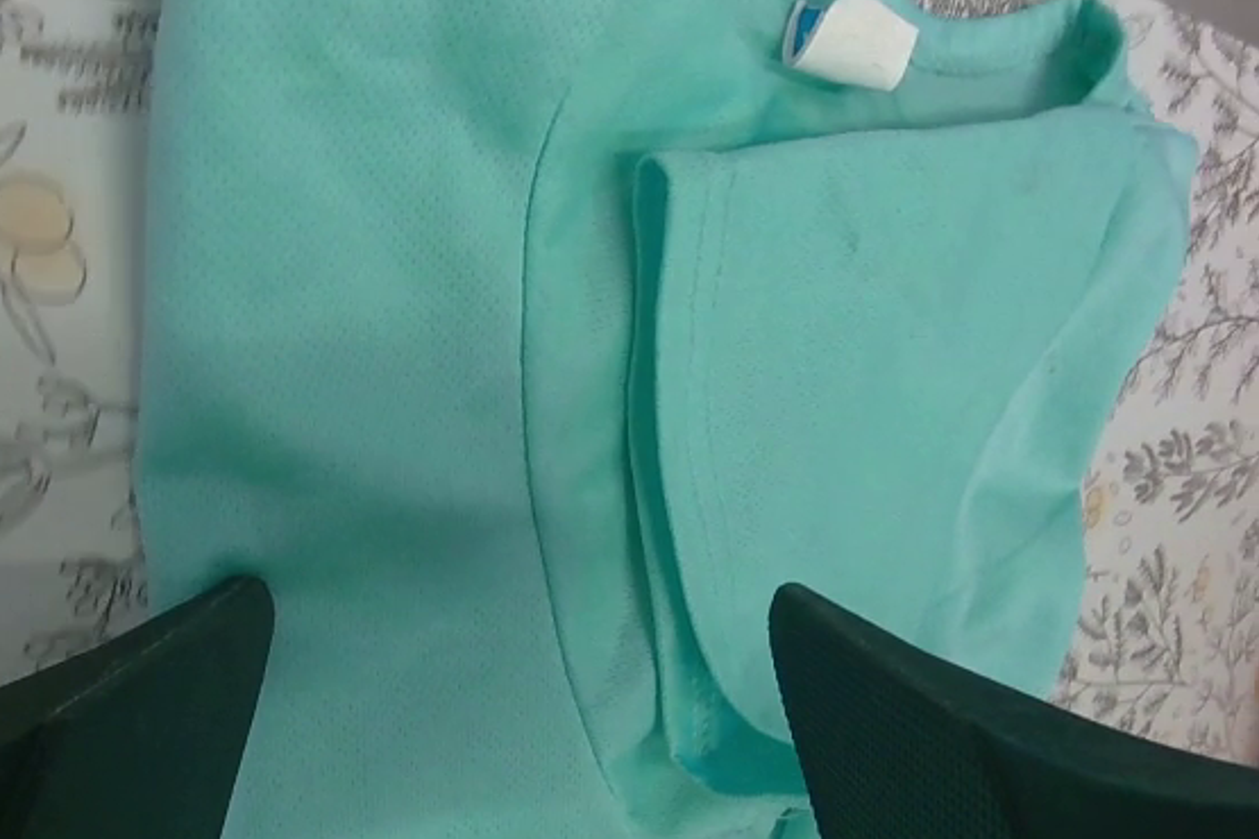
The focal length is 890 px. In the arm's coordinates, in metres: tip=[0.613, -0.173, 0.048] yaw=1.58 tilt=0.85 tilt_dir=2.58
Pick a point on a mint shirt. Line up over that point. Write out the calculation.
Mint shirt: pixel (575, 325)
Spot straight below the gripper: (458, 573)
Offset right in the picture: about 0.024 m
Offset up in the picture: about 0.045 m
Picture right, in the arm's axes = (cos(yaw), sin(yaw)) = (cos(1.58), sin(1.58)) = (-0.009, 1.000)
Picture up, in the arm's axes = (-sin(yaw), cos(yaw)) = (-1.000, -0.009)
Move = offset right * picture right + offset up * picture up = 0.024 * (-0.009, 1.000) + 0.045 * (-1.000, -0.009) = (-0.045, 0.024) m
Goal = tip + move = (0.613, -0.173) + (-0.045, 0.024) = (0.568, -0.149) m
Length of the move = sqrt((-0.045)^2 + 0.024^2) = 0.051 m
Lined up already (within 0.02 m)? 0.051 >= 0.02, so no
